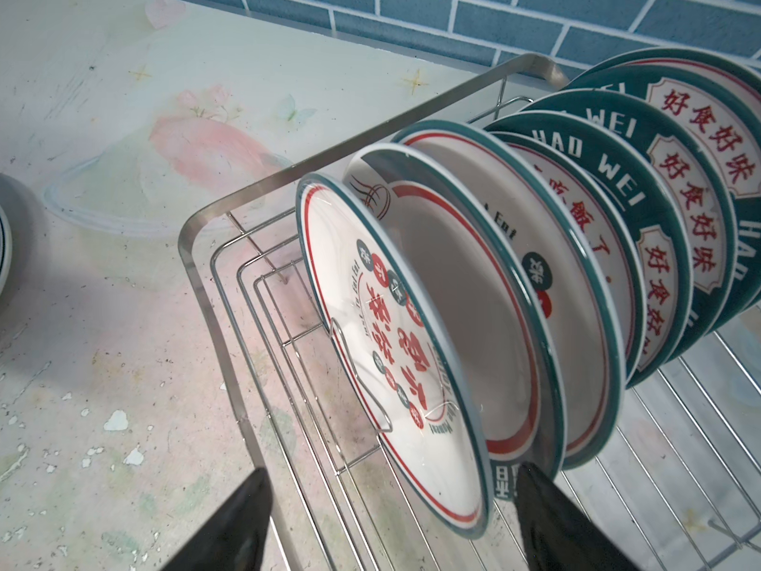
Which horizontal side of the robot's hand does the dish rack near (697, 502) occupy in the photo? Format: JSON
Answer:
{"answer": "right"}
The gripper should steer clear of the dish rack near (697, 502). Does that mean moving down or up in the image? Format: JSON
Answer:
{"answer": "up"}
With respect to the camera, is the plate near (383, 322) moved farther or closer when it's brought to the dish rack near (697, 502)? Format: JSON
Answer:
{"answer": "farther"}
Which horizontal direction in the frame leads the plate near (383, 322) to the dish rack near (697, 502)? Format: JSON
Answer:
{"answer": "right"}
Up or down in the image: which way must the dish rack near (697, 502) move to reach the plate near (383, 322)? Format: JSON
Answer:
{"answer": "up"}
